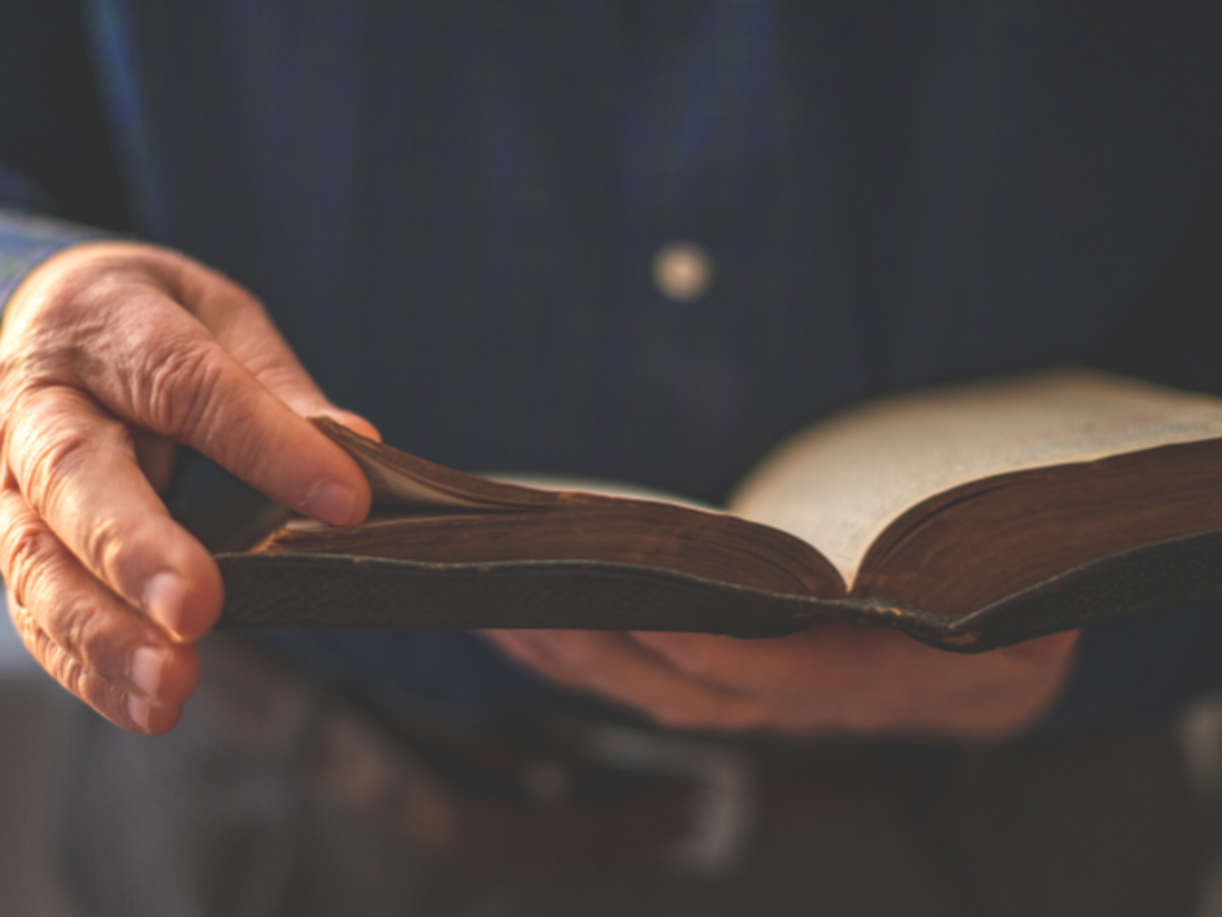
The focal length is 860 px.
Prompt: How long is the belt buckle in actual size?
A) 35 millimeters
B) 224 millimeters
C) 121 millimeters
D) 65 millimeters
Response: D

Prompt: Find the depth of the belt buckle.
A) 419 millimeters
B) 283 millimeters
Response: B

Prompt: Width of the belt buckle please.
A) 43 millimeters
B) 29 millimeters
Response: A

